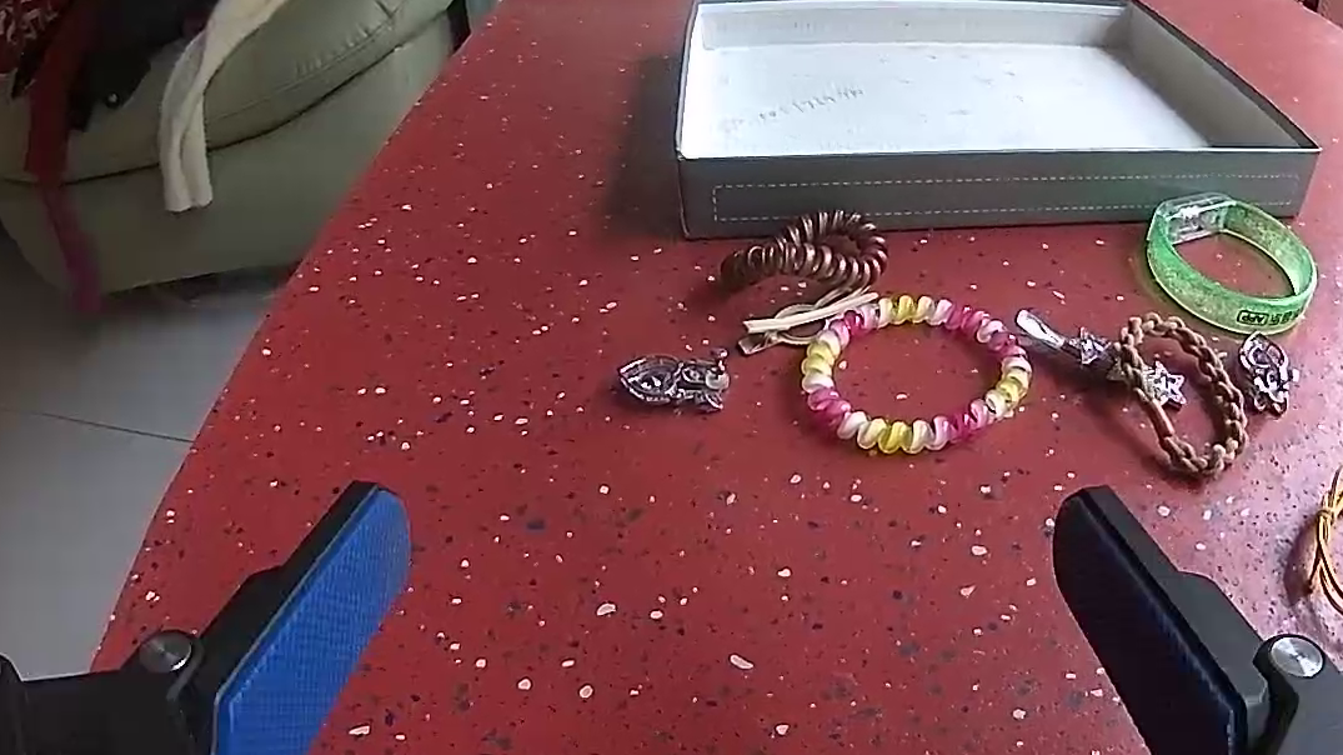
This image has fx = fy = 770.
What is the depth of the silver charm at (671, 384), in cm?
23.7
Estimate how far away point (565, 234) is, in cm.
31.5
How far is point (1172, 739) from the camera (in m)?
0.066
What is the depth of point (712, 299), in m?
0.274
